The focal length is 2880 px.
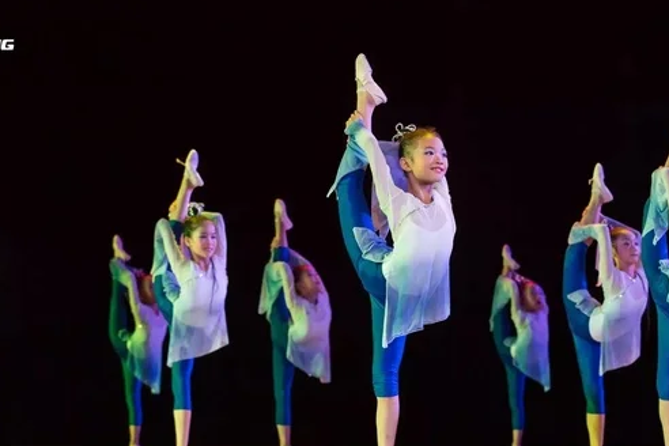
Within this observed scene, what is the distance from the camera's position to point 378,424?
1125cm

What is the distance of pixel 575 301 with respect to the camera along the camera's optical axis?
52.9ft

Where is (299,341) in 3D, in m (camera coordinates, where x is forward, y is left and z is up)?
(18.45, 0.22, -0.76)

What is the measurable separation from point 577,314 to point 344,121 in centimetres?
474

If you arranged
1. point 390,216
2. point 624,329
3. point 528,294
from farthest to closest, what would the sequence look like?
point 528,294 > point 624,329 > point 390,216

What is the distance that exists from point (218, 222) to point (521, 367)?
3.72 meters

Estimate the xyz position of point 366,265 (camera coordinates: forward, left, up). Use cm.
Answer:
(1122, -12, -17)

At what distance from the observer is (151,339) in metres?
19.1

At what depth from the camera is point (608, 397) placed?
67.1 feet

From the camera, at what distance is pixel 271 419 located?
68.4 feet

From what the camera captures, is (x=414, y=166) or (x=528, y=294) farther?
(x=528, y=294)

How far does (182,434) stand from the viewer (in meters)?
15.8

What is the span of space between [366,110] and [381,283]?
679 millimetres

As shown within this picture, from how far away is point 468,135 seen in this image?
20485mm

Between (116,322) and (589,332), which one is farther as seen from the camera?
(116,322)

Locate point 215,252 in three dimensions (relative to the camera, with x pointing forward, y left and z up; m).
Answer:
(15.97, 0.66, -0.16)

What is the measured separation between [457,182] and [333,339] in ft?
4.83

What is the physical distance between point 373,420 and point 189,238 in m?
5.14

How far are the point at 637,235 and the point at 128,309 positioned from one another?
6.34 metres

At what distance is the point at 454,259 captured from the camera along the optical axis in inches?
817

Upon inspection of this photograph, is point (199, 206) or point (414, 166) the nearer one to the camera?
point (414, 166)

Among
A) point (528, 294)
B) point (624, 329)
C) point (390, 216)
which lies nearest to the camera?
point (390, 216)

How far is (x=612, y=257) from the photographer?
51.4ft
